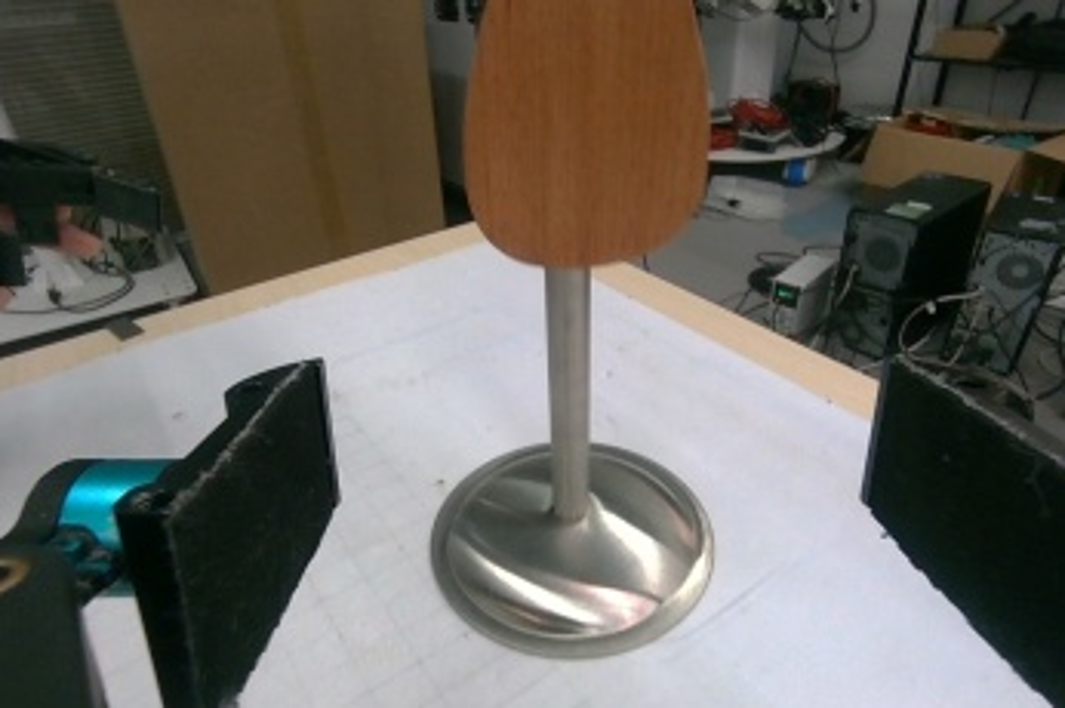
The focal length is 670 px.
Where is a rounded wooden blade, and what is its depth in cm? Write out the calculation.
Position in the image: (586, 96)
Endpoints: (466, 133), (706, 133)
Size in the image = 706 - 466 = 240 px
Real size ≈ 7.0 cm
Distance = focal length × real size / size in the image = 670 × 7.0 / 240 = 19.5 cm
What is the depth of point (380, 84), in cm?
187.4
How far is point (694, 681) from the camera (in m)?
0.28
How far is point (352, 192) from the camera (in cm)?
197.0
